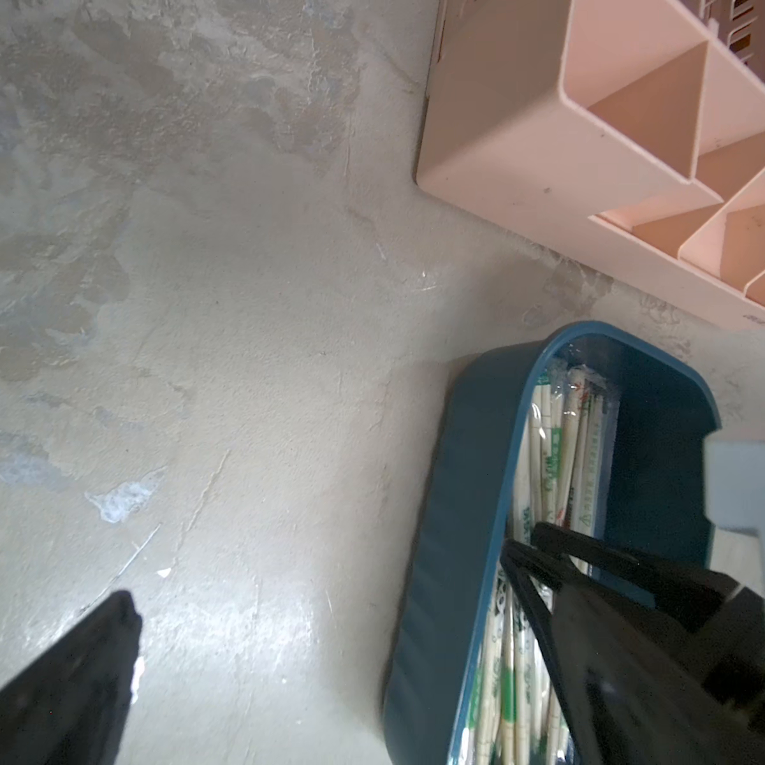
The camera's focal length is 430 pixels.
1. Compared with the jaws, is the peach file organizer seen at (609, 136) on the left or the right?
I'm going with right.
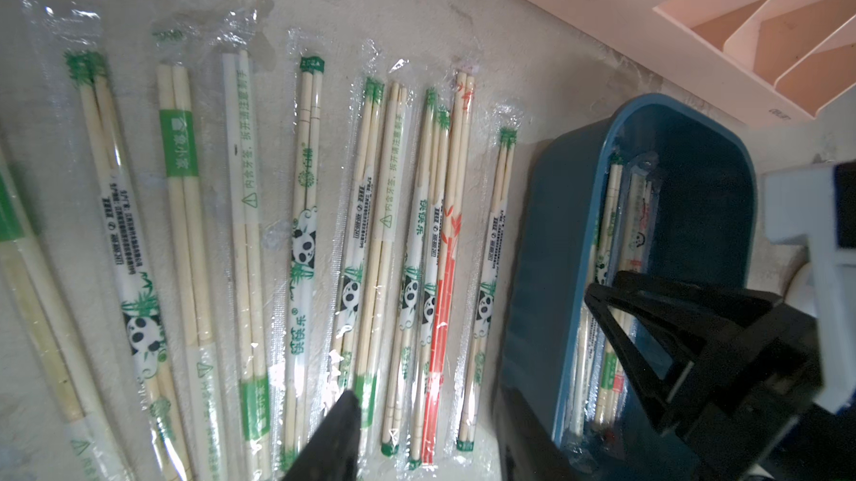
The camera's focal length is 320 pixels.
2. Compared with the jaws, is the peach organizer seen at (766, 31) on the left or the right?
I'm going with right.
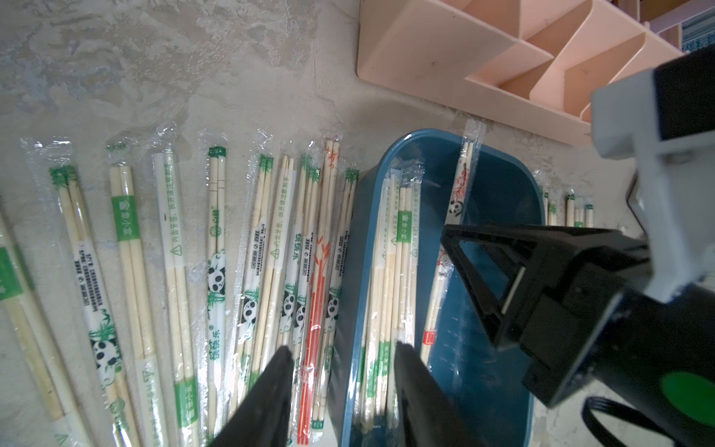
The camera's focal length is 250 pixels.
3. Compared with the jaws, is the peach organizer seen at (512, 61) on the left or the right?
I'm going with right.
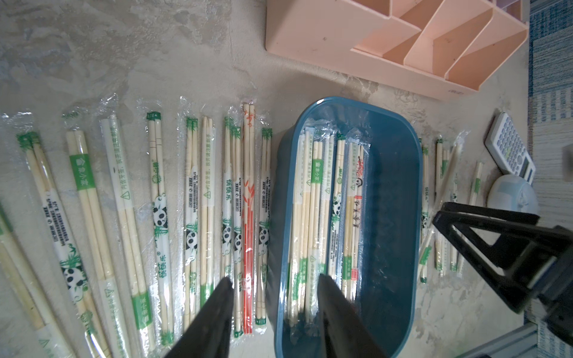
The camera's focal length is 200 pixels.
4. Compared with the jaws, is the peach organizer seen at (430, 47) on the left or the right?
I'm going with right.
